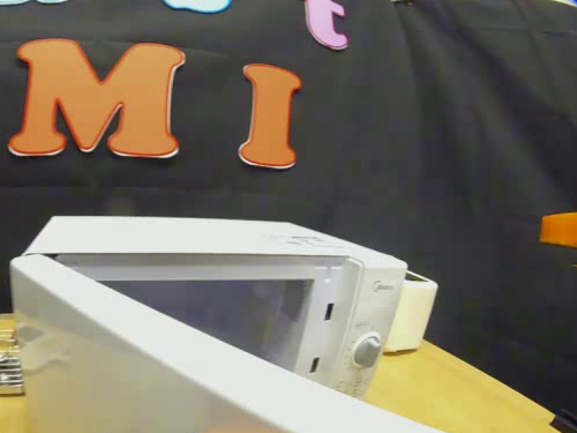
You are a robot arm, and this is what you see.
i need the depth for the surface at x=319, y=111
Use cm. Close to 101.9cm.
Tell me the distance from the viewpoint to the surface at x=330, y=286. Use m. The depth is 0.403m.
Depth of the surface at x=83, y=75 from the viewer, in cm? 65.8cm.
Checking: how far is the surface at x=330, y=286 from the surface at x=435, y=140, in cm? The distance is about 102.7cm.
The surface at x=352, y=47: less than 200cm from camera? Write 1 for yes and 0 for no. 1
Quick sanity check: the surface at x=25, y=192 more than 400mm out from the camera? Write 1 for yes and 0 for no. 1
